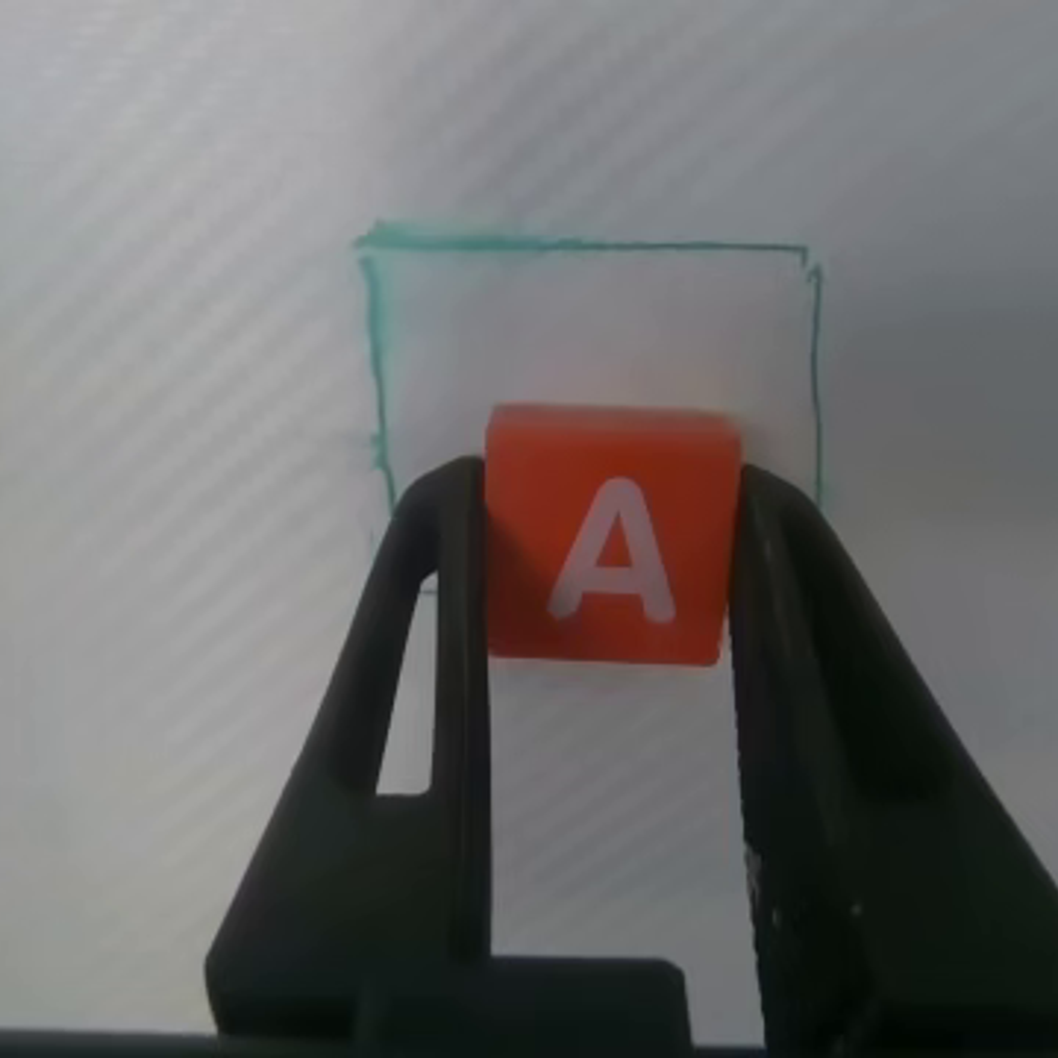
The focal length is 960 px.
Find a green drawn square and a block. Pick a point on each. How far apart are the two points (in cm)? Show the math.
Green drawn square: at (595, 260), depth ~ 11.9 cm
Block: at (612, 536), depth ~ 11.6 cm
Gap across the image ~ 3.5 cm
Depth gap = 11.9 - 11.6 = 0.3 cm
Straight-line distance = sqrt(gap across the image**2 + depth gap**2) = sqrt(3.5**2 + 0.3**2) = 3.5 cm
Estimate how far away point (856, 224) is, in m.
0.118
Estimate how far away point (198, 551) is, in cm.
13.2
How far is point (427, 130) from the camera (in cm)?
11.5
